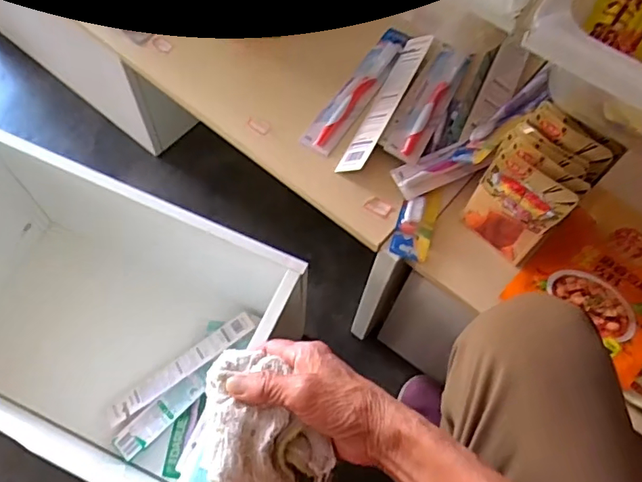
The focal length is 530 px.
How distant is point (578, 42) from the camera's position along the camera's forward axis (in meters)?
0.333

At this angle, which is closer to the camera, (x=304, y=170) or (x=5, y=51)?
(x=304, y=170)

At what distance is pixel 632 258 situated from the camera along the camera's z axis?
581 mm

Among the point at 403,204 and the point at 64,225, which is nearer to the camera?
the point at 403,204

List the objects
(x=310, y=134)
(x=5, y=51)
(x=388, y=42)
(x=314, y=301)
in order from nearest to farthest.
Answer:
(x=310, y=134) → (x=388, y=42) → (x=314, y=301) → (x=5, y=51)

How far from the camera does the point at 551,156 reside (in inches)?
18.75

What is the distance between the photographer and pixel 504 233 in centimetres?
55.3

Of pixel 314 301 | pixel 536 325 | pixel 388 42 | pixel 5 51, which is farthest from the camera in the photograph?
pixel 5 51

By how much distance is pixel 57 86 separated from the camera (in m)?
1.064

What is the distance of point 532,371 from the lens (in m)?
0.356

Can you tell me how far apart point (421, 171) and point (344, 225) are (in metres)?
0.104

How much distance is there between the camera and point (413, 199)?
0.584 metres

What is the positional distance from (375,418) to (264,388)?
76 millimetres

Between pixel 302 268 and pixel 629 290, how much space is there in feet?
1.148

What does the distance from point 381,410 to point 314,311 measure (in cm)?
52.8

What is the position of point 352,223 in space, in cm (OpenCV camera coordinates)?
(3.6, -2.0, 58.7)

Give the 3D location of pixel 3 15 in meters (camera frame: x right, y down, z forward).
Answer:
(-0.652, -0.462, 1.081)

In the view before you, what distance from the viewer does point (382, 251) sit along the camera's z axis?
577 millimetres

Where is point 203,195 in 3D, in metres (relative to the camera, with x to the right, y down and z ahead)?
(-0.221, -0.084, 0.987)

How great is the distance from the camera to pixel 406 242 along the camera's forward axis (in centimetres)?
57.2

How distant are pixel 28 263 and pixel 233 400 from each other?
0.648 metres

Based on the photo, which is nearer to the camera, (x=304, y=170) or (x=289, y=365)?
(x=289, y=365)

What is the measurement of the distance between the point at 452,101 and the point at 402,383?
0.434m
